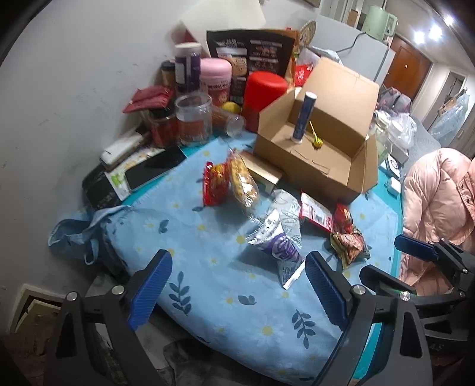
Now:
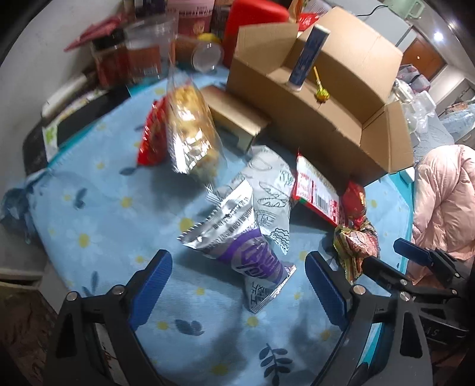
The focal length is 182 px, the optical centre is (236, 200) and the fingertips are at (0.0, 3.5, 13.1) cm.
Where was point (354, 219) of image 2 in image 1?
[345, 228]
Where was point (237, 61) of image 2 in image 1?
[260, 136]
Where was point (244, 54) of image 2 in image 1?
[263, 128]
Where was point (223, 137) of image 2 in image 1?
[255, 185]
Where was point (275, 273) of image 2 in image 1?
[295, 256]
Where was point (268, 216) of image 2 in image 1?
[288, 228]
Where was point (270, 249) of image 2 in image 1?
[291, 242]
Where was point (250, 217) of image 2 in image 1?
[279, 227]
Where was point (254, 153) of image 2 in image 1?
[276, 194]
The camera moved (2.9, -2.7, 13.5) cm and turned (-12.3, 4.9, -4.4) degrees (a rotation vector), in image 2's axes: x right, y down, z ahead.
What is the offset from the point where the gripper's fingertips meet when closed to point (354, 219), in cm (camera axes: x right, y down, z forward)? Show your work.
Match in image 1: (345, 228)
Lens distortion: large, but it mostly cancels out here
With the camera's turn undone = (345, 228) rotated by (12.3, -4.9, 4.4) degrees = (323, 196)
Parallax in x = 323 - 354 = -31 px
Pixels from centre = 323 - 236 = 87 px
Depth = (focal length × move right - pixels from centre × move ahead) / parallax = (182 × 2.9 - 87 × 13.5) / (-31) = (527.8 - 1174.5) / (-31) = -646.7 / (-31) = 20.9 cm
Right of the camera ≈ 16.0 cm
Down from the camera ≈ 2.6 cm
From the fingertips = (right, down, depth) - fingertips = (16.0, 2.6, 20.9) - (0.0, 3.5, 13.1) = (16.0, -0.9, 7.8) cm
Between the fingers? no
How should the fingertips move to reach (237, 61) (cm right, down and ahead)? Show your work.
Match in image 1: (260, 136)
Lens distortion: too large to triangulate
Estimated depth ≈ 16.5 cm
Right of the camera ≈ 0.1 cm
Down from the camera ≈ -16.0 cm
From the fingertips = (right, down, depth) - fingertips = (0.1, -16.0, 16.5) - (0.0, 3.5, 13.1) = (0.1, -19.5, 3.4) cm
Between the fingers? no
